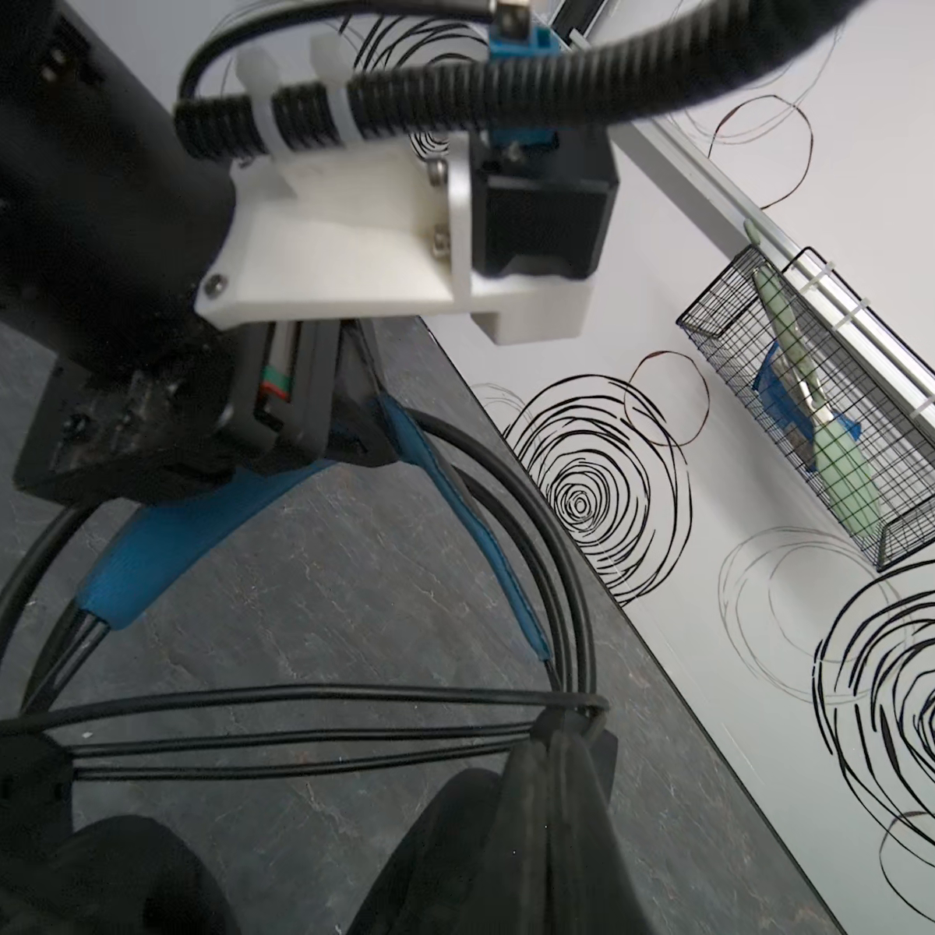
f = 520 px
(1) Right or left: which way to slide the gripper toward the padded earcups located at (135,875)?
Options: right | left
Solution: left
(2) Going 4.1 cm along the direction the fingers point: short of the padded earcups located at (135,875) still?
Options: Yes | No
Solution: No
